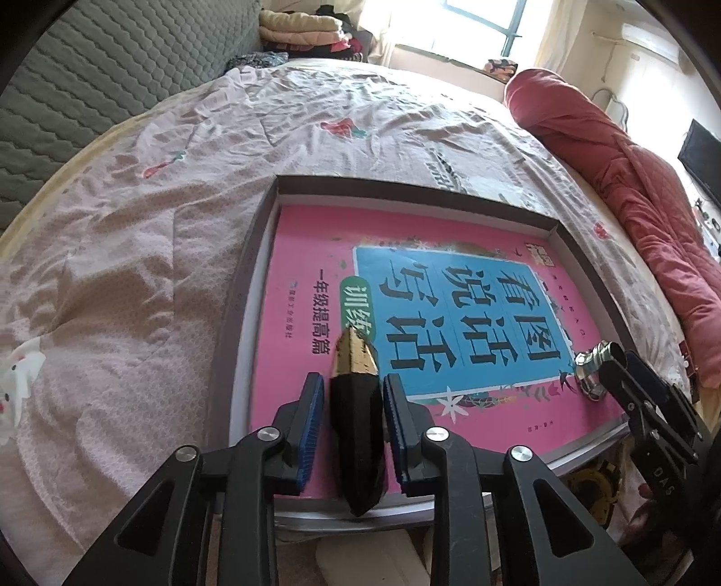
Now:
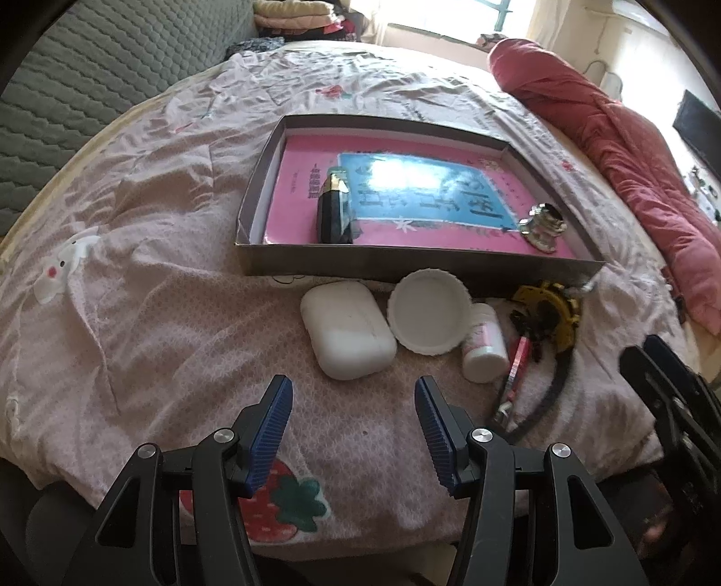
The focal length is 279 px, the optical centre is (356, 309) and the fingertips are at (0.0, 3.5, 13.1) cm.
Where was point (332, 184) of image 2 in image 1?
[352, 356]
